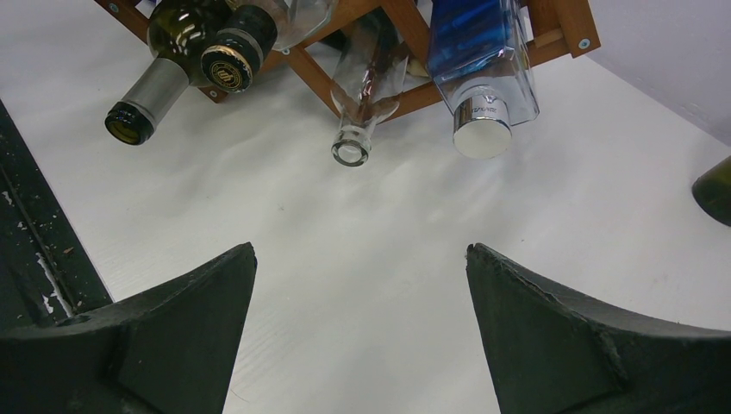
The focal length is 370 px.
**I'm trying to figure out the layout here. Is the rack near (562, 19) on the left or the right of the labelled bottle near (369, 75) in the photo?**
right

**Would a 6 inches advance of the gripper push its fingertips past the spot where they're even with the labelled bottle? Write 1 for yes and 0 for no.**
0

